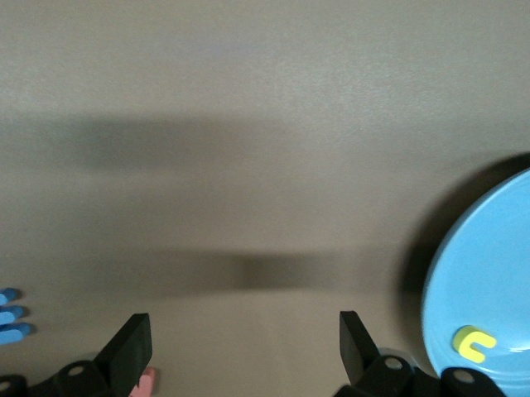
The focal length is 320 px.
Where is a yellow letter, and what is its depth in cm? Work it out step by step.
Location: (470, 340)
Edge pixels: (466, 358), (480, 330)
Span in the image = sqrt((480 - 466)^2 + (358 - 330)^2) = 31 px
Real span ≈ 2.4 cm
Depth = focal length * real span / span in the image = 320 * 2.4 / 31 = 24.8 cm
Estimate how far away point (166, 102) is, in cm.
18.8
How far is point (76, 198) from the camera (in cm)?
19.9
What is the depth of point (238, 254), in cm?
21.5
